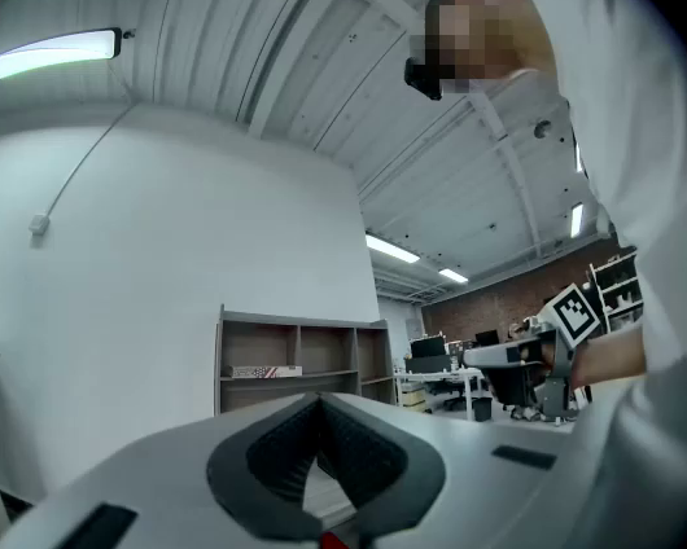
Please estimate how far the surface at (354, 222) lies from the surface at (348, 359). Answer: 43.0 inches
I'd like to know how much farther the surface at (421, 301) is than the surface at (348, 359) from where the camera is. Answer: 159.7 inches
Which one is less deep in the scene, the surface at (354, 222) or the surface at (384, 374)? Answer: the surface at (384, 374)
